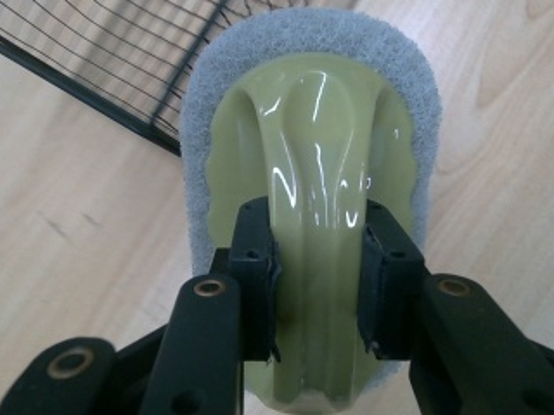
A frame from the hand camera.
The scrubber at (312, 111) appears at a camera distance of 3.4 inches.
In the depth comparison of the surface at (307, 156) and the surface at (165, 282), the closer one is the surface at (307, 156).
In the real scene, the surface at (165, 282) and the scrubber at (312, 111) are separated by 7.2 inches, point to point.
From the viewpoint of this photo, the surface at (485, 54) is 8.2 inches away.
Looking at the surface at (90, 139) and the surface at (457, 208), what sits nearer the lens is the surface at (457, 208).
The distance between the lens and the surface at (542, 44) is 8.0 inches.
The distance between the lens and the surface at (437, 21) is 8.5 inches.
